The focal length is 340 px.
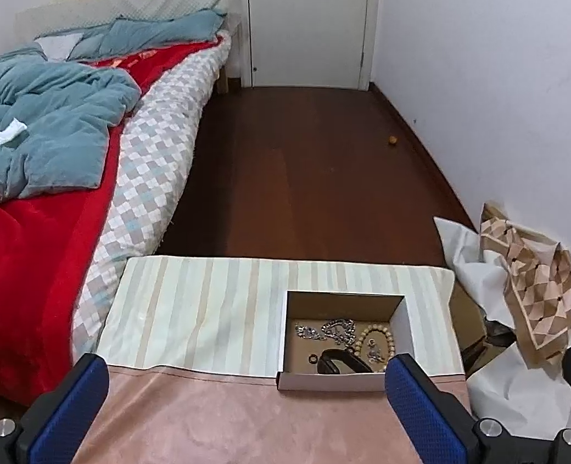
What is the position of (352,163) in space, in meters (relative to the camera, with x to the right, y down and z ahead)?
(0.333, -0.336, 1.624)

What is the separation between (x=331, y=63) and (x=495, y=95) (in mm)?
1470

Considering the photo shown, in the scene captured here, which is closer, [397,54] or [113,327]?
[113,327]

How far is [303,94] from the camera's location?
87.96 inches

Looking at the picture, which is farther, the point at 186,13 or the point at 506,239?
the point at 186,13

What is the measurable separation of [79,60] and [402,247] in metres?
1.97

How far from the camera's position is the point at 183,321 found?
0.49m

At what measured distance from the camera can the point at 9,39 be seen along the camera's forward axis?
1.54 m

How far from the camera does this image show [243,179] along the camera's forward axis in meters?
1.49

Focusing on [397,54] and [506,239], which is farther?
[397,54]

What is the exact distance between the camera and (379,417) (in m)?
0.40

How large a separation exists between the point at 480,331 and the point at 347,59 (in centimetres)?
206.3

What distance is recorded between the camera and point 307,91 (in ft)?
7.48

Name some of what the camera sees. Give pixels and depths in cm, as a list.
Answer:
- shallow white box [344, 344]: 47.7 cm
- striped cloth [199, 313]: 49.9 cm
- crumpled blue quilt [12, 143]: 61.5 cm

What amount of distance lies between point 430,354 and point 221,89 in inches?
86.19

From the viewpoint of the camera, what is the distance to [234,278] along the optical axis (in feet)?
1.81

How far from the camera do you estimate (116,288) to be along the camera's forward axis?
1.677 feet

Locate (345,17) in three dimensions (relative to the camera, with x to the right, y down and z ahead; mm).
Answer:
(449, -1471, 1953)
